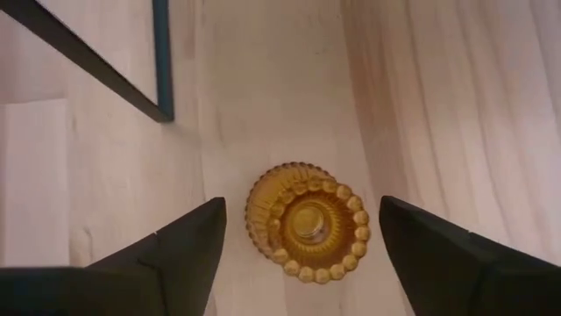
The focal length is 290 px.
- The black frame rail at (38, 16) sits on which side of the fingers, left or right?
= left
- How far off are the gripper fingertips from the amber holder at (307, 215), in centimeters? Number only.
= 0.4
